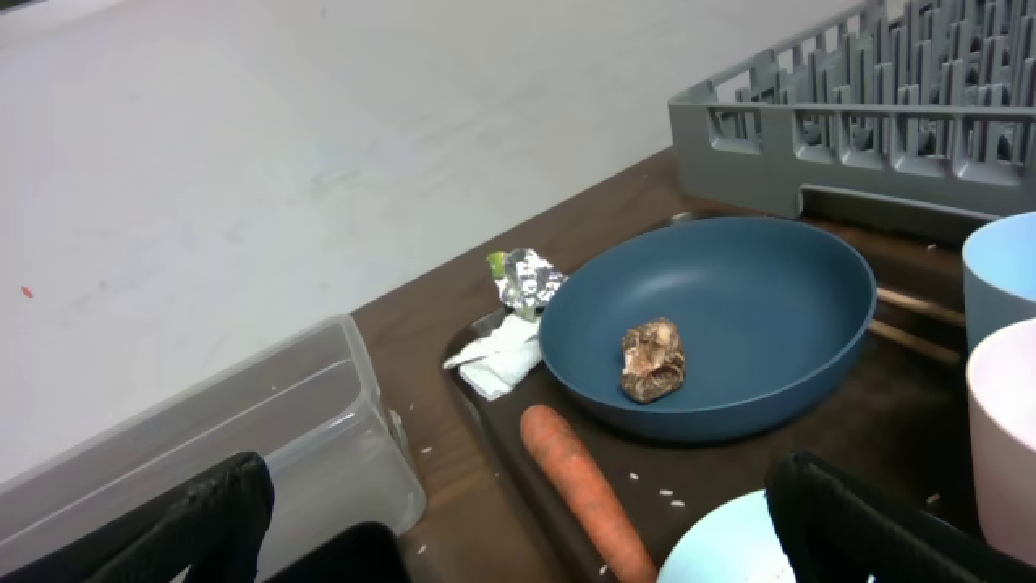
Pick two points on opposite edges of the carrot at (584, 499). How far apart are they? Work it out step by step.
Actual size ≈ 2.3 cm
Opposite edges: (570, 509), (607, 483)
Size in pixels = sqrt((607 - 570)^2 + (509 - 483)^2) = 45 px
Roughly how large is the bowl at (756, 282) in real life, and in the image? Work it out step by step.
Actual size ≈ 18.8 cm
Opposite edges: (551, 370), (875, 289)
Size in pixels = sqrt((875 - 551)^2 + (370 - 289)^2) = 334 px
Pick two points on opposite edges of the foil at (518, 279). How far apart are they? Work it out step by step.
Actual size ≈ 5.2 cm
Opposite edges: (502, 300), (537, 256)
Size in pixels = sqrt((537 - 502)^2 + (300 - 256)^2) = 56 px
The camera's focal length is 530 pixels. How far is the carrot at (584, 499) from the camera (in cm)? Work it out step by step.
Distance from the camera = focal length * actual size / size in pixels = 530 * 2.3 / 45 = 27.1 cm
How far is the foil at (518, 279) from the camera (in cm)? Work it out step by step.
Distance from the camera = focal length * actual size / size in pixels = 530 * 5.2 / 56 = 49.2 cm
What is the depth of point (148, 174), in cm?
49.1
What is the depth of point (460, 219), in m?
0.632
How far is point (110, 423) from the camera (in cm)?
54.3
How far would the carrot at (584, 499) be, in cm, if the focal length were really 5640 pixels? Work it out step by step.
Distance from the camera = focal length * actual size / size in pixels = 5640 * 2.3 / 45 = 288.3 cm
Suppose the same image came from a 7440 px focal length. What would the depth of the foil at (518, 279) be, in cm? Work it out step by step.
Distance from the camera = focal length * actual size / size in pixels = 7440 * 5.2 / 56 = 690.9 cm
